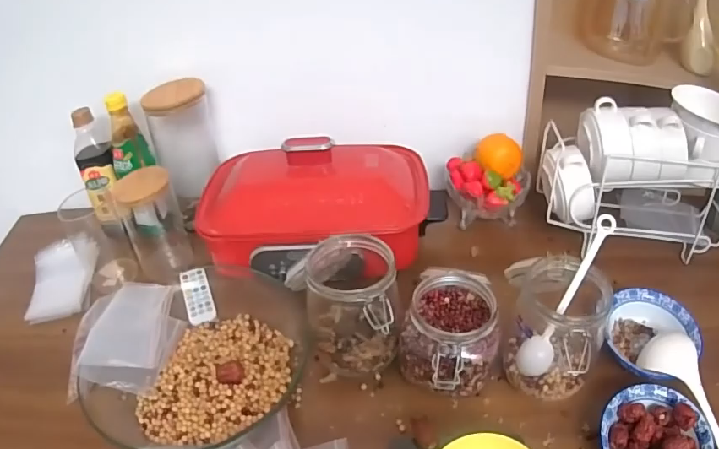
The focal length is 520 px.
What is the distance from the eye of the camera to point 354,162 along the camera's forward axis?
0.738m

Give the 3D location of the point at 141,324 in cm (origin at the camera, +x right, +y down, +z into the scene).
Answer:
(-27.0, 11.6, 59.7)

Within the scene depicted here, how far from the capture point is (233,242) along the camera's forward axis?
709 millimetres

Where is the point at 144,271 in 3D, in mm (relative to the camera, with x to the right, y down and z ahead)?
(-338, 64, 770)

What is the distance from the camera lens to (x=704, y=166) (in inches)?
24.43

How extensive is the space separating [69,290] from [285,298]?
0.354m

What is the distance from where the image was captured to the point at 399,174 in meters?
0.744

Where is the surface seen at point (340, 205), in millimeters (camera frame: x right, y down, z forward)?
(-24, -24, 674)

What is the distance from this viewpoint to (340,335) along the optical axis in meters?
0.599

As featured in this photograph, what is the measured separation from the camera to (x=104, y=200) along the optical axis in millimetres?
788

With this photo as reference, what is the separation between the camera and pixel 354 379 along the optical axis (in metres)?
0.590

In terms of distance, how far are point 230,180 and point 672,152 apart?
62.8 cm

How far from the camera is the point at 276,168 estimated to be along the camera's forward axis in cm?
74.2

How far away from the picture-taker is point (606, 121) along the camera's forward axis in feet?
2.113
